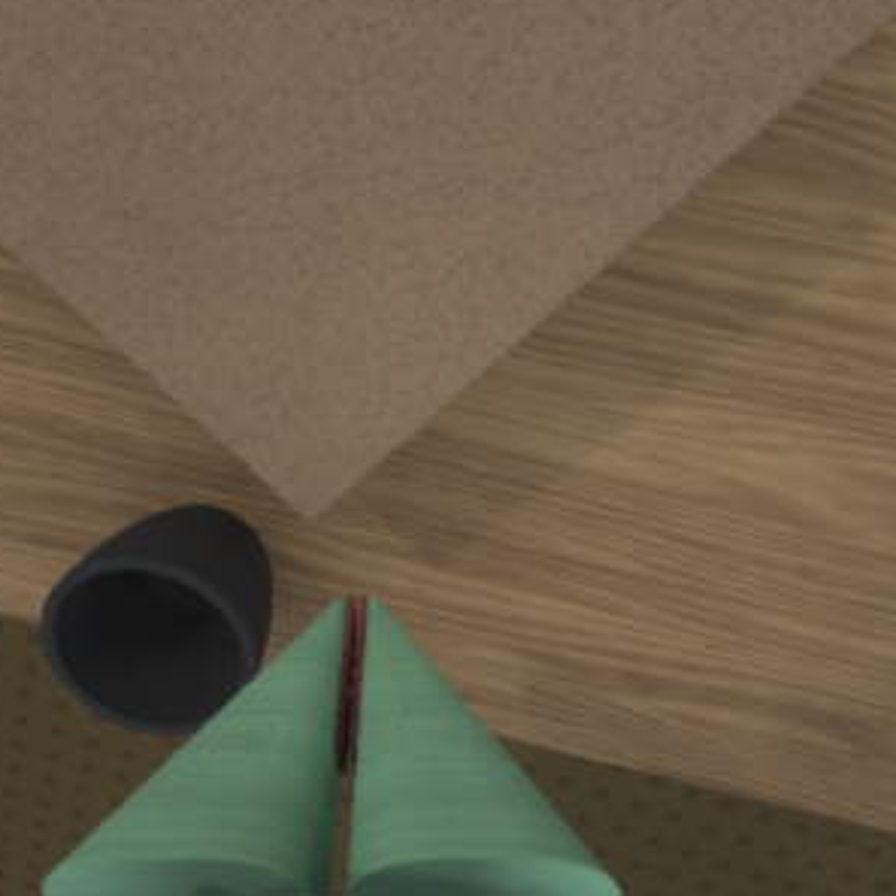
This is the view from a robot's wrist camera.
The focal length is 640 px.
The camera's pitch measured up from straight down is 23 degrees.
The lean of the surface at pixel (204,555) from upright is 4 degrees.
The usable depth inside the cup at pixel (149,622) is 0.035 m.
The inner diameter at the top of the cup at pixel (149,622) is 0.046 m.
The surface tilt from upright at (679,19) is 90 degrees.
